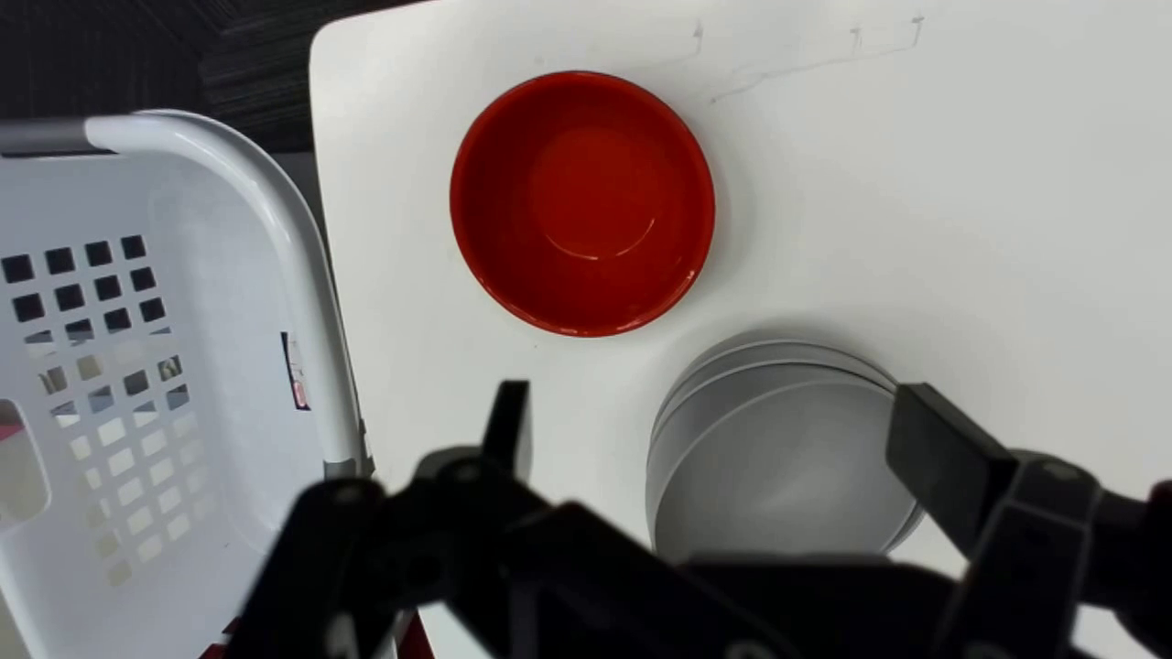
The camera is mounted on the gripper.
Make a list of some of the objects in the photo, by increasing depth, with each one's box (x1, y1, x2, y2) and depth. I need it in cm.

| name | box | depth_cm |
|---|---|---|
| red bowl | [450, 71, 714, 336] | 45.8 |
| gray bowl | [646, 340, 919, 562] | 48.5 |
| white plastic laundry basket | [0, 112, 364, 659] | 91.2 |

